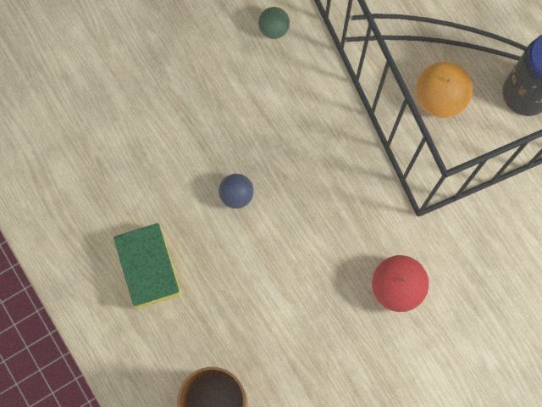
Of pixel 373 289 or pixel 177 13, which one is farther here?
pixel 177 13

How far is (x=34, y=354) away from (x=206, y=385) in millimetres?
1029

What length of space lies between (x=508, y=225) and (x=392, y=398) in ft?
0.837

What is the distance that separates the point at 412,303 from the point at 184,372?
28.2 cm

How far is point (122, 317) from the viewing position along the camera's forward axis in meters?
1.292

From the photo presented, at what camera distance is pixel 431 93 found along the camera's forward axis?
1292mm

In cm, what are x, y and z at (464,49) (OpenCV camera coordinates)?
(24.6, -19.5, 136.3)

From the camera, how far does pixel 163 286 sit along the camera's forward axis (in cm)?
126.4

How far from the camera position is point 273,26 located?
1.331 m

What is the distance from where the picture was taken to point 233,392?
1269 millimetres

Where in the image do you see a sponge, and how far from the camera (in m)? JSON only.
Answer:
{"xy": [146, 265], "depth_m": 1.269}

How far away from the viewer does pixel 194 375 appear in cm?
117.5

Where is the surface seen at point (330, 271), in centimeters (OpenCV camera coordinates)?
(7.2, 8.3, 130.3)

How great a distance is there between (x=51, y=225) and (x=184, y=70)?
255 mm

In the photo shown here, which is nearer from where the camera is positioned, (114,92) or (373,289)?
(373,289)

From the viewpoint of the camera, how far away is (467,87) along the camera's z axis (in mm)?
1295

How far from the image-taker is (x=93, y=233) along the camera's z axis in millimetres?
1313
